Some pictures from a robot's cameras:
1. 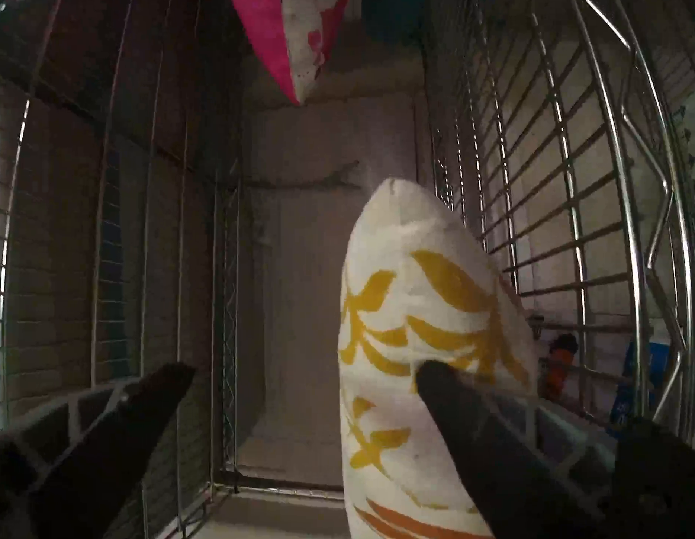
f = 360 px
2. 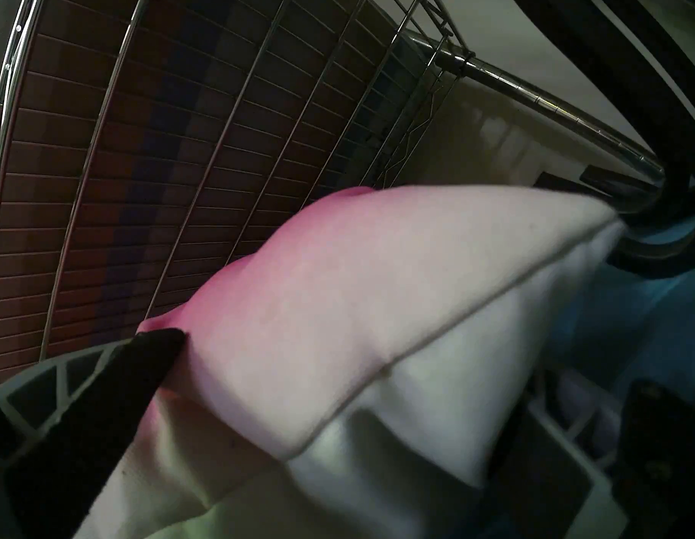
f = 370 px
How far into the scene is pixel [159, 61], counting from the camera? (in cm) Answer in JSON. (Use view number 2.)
{"answer_cm": 19.5}
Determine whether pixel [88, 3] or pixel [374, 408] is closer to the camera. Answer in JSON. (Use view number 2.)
{"answer": "pixel [374, 408]"}
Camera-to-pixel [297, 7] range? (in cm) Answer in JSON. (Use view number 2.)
{"answer_cm": 24.7}
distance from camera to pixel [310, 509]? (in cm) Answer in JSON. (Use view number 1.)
{"answer_cm": 63.1}
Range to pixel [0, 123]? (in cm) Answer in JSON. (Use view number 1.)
{"answer_cm": 20.7}
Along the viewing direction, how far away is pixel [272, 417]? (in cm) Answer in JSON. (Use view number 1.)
{"answer_cm": 72.8}
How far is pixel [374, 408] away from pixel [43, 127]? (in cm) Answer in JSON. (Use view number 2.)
{"answer_cm": 21.8}
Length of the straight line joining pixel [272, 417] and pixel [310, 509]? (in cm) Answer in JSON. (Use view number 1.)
{"answer_cm": 19.0}
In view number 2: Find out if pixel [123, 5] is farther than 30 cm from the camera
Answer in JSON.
{"answer": false}
